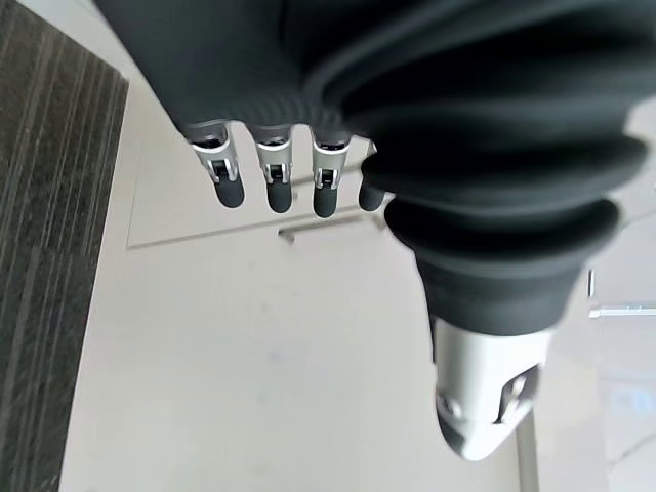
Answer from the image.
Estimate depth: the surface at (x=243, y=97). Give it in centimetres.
7.2 cm

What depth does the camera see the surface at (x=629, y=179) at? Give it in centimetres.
4.3 cm

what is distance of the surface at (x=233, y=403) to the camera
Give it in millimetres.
409 mm

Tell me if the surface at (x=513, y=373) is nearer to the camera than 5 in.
yep

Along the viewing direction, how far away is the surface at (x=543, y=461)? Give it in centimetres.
21.5 cm

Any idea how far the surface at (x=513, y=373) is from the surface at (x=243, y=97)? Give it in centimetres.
8.2 cm

